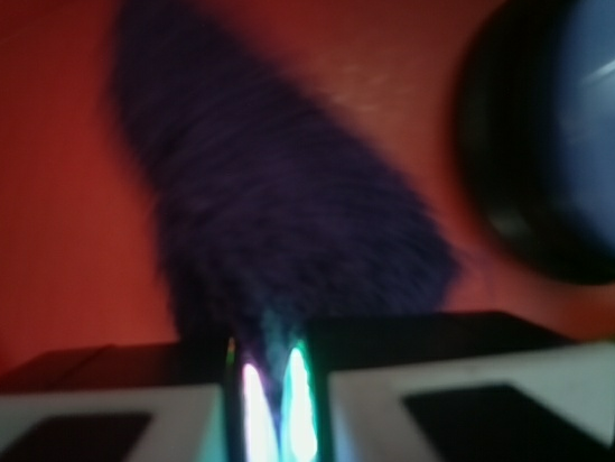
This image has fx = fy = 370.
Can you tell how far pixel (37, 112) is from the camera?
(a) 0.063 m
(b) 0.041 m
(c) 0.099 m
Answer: c
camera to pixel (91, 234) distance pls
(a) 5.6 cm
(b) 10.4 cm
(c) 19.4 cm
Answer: b
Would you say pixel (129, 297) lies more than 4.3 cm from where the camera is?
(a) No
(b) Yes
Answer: b
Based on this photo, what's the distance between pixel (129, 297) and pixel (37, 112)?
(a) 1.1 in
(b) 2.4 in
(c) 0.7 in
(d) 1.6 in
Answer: b
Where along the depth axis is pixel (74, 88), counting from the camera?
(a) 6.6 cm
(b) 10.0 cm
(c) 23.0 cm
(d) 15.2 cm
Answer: b
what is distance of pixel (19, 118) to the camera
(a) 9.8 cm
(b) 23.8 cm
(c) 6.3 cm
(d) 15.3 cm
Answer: a
